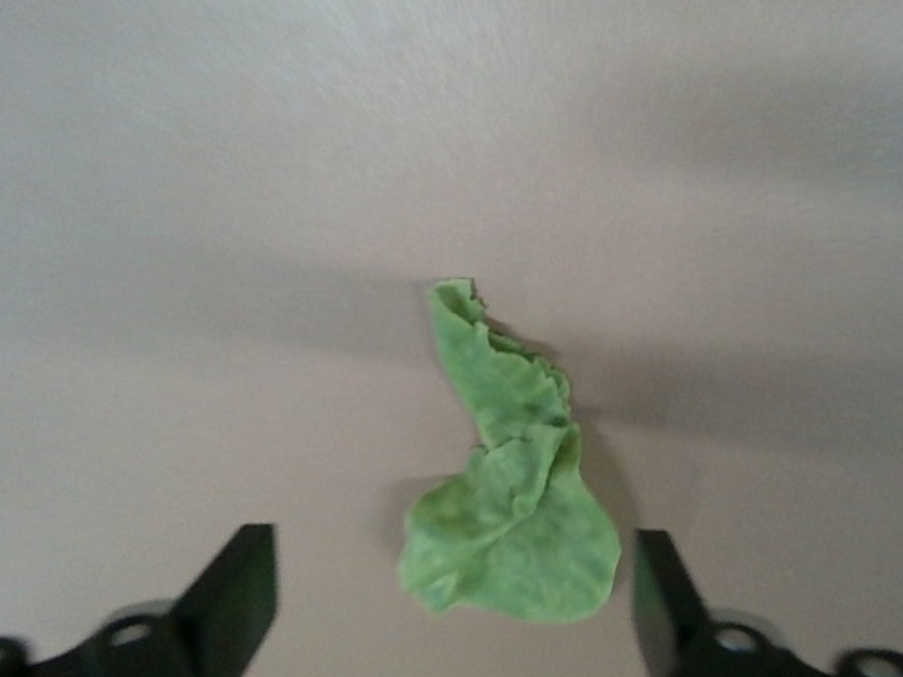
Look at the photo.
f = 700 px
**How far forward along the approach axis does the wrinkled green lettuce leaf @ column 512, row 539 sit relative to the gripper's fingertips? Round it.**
13 cm ahead.

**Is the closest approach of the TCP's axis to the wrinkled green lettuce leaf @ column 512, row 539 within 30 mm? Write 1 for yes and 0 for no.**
0

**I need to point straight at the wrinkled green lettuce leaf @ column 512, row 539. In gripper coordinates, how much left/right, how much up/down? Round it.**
It's 2 cm to the right and 5 cm down in the gripper's frame.

